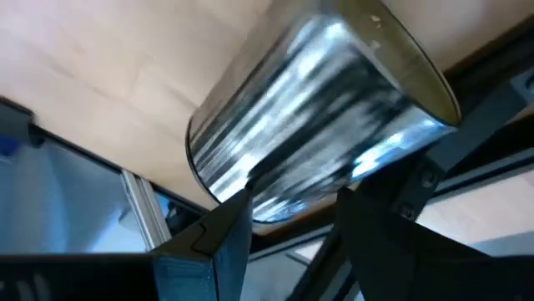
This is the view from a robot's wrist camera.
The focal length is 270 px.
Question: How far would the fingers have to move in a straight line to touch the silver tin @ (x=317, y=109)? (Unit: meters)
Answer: Measured from the fingertips, the silver tin @ (x=317, y=109) is 0.042 m away.

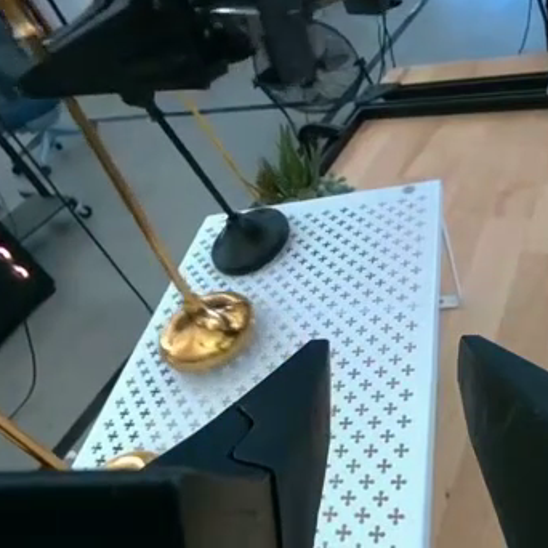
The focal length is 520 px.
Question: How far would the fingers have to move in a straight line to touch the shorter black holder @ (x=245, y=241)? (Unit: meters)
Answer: Measured from the fingertips, the shorter black holder @ (x=245, y=241) is 0.317 m away.

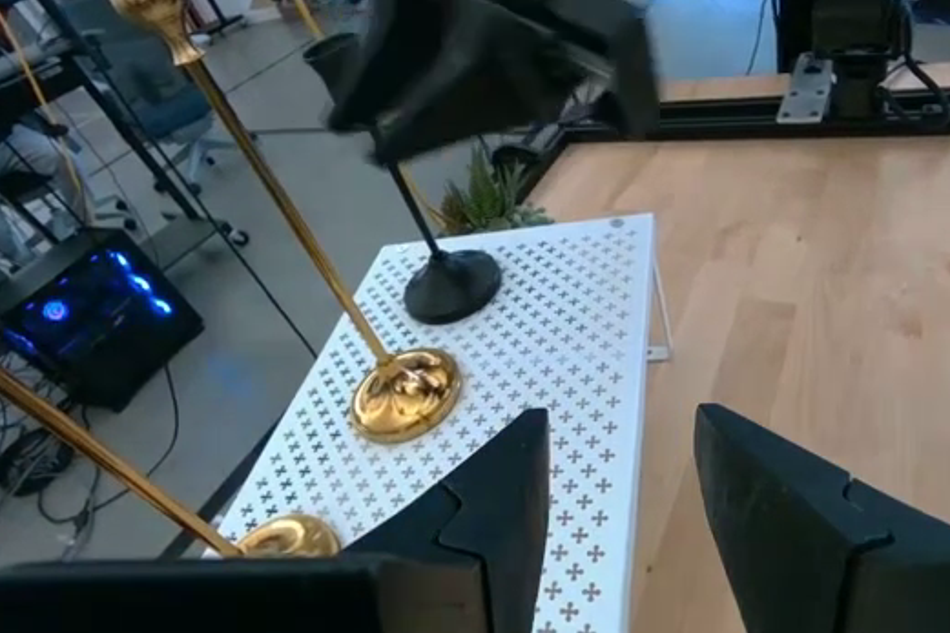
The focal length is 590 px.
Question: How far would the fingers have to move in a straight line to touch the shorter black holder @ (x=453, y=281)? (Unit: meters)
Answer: Measured from the fingertips, the shorter black holder @ (x=453, y=281) is 0.301 m away.

